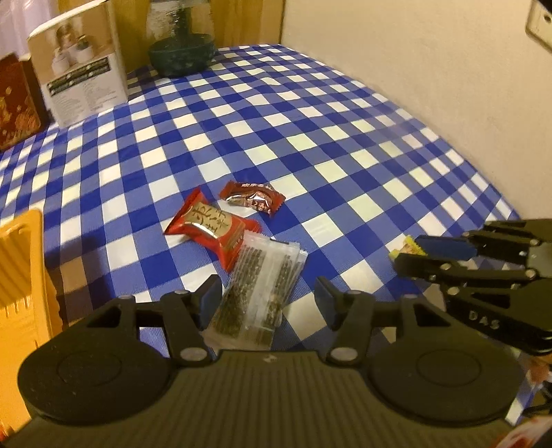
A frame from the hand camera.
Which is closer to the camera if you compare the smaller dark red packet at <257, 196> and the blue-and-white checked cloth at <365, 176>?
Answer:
The smaller dark red packet
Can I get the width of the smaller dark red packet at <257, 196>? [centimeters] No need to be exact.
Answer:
Approximately 2 centimeters
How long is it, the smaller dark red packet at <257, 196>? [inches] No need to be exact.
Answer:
Approximately 2 inches
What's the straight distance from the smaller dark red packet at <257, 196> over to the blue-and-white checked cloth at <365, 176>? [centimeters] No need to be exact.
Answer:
Approximately 13 centimeters
